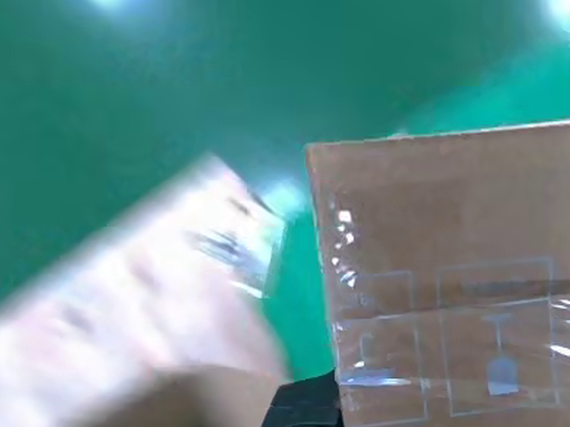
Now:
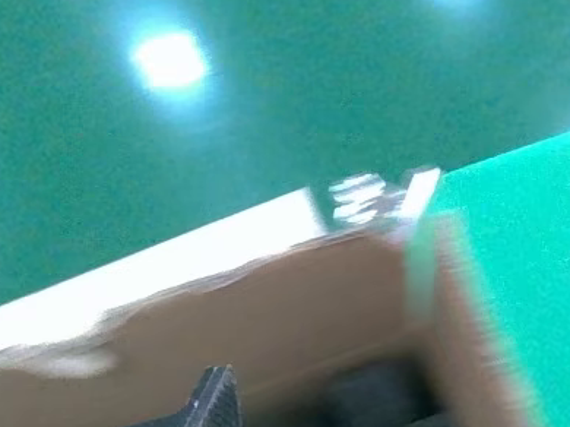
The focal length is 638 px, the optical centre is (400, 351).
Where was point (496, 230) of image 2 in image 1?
[291, 269]
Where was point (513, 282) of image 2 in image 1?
[314, 315]
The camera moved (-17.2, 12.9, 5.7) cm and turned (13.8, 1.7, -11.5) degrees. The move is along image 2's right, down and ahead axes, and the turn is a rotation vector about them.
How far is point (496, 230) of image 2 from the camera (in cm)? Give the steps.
Match in image 1: (291, 269)
Lens distortion: small
With the camera's turn undone = (291, 269) rotated by (-13.8, -1.7, 11.5) degrees = (275, 400)
Disparity in x = 275 - 496 = -221 px
Pixels from centre = 275 - 400 = -125 px
Depth = (focal length × move right - pixels from centre × move ahead) / disparity = (638 × (-17.2) - (-125) × 5.7) / (-221) = (-10973.6 - (-712.5)) / (-221) = -10261.1 / (-221) = 46.4 cm
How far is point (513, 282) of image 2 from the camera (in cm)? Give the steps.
Match in image 1: (314, 315)
Lens distortion: small
With the camera's turn undone = (314, 315) rotated by (-13.8, -1.7, 11.5) degrees = (287, 450)
Disparity in x = 287 - 513 = -226 px
Pixels from centre = 287 - 400 = -113 px
Depth = (focal length × move right - pixels from centre × move ahead) / disparity = (638 × (-17.2) - (-113) × 5.7) / (-226) = (-10973.6 - (-644.1)) / (-226) = -10329.5 / (-226) = 45.7 cm
